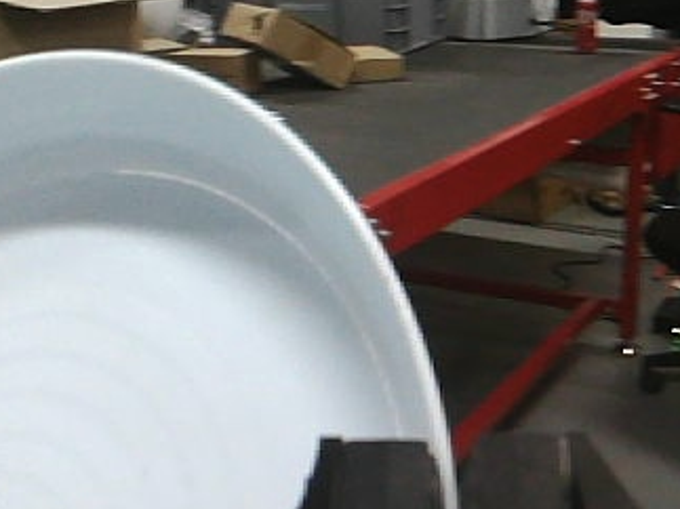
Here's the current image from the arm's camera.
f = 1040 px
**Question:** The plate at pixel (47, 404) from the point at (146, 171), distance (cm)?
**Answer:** 4.4 cm

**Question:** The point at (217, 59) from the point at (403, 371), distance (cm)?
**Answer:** 218.6 cm

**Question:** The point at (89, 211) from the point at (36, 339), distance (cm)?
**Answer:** 2.5 cm

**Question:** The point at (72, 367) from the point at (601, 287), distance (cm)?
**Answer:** 290.6 cm

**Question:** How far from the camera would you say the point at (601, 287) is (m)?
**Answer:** 2.978 m

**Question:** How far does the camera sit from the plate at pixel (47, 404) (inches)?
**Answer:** 7.4 in

